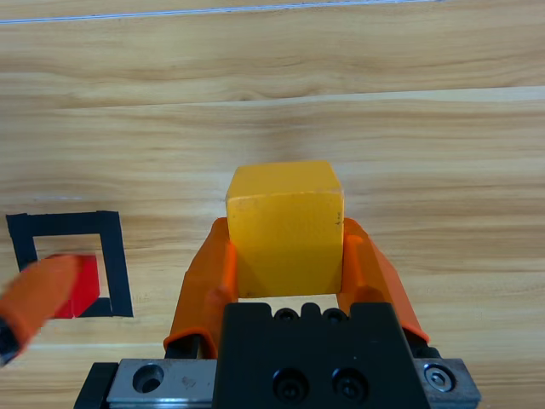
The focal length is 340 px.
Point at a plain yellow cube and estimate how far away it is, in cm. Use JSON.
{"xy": [284, 206], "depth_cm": 11.5}
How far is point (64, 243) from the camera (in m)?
0.30
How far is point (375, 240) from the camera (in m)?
0.29
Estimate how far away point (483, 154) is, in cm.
27.1
